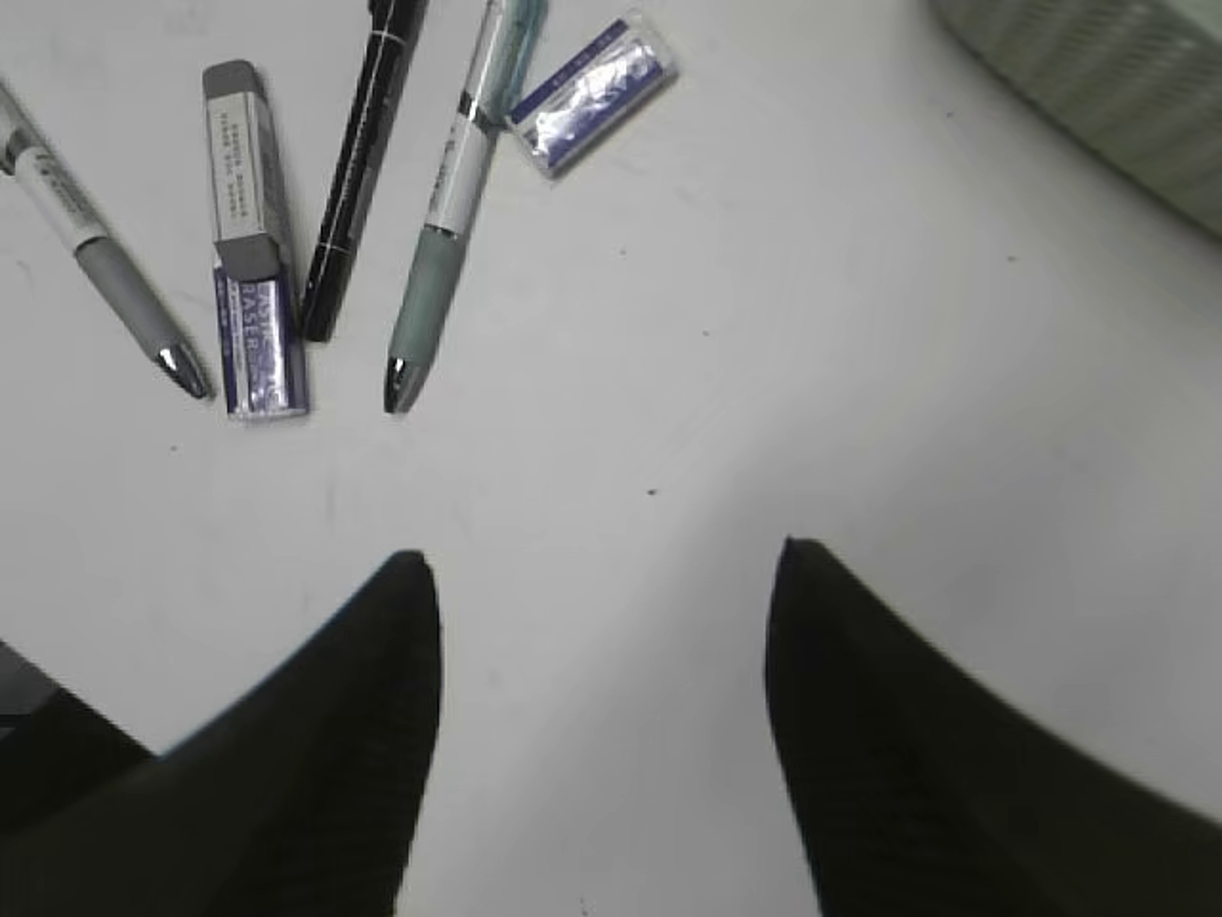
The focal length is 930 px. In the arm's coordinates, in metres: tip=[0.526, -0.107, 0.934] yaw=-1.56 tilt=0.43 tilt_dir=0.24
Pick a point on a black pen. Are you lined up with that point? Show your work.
Black pen: at (367, 157)
Going straight down, the gripper lands at: (651, 504)
Offset right in the picture ≈ -0.081 m
Offset up in the picture ≈ 0.100 m
Picture right, in the arm's axes = (cos(yaw), sin(yaw)) = (cos(-1.56), sin(-1.56)) = (0.011, -1.000)
Picture up, in the arm's axes = (-sin(yaw), cos(yaw)) = (1.000, 0.011)
Move = offset right * picture right + offset up * picture up = -0.081 * (0.011, -1.000) + 0.100 * (1.000, 0.011) = (0.099, 0.082) m
Goal = tip + move = (0.526, -0.107) + (0.099, 0.082) = (0.625, -0.025) m
Distance to move = sqrt(0.099^2 + 0.082^2) = 0.129 m
Lined up (within 0.02 m)? 0.129 >= 0.02, so no
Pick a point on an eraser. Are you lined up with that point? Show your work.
Eraser: at (625, 65)
Going straight down, the gripper lands at: (651, 504)
Offset right in the picture ≈ -0.007 m
Offset up in the picture ≈ 0.124 m
Picture right, in the arm's axes = (cos(yaw), sin(yaw)) = (cos(-1.56), sin(-1.56)) = (0.011, -1.000)
Picture up, in the arm's axes = (-sin(yaw), cos(yaw)) = (1.000, 0.011)
Move = offset right * picture right + offset up * picture up = -0.007 * (0.011, -1.000) + 0.124 * (1.000, 0.011) = (0.124, 0.008) m
Goal = tip + move = (0.526, -0.107) + (0.124, 0.008) = (0.650, -0.099) m
Distance to move = sqrt(0.124^2 + 0.008^2) = 0.124 m
Lined up (within 0.02 m)? 0.124 >= 0.02, so no
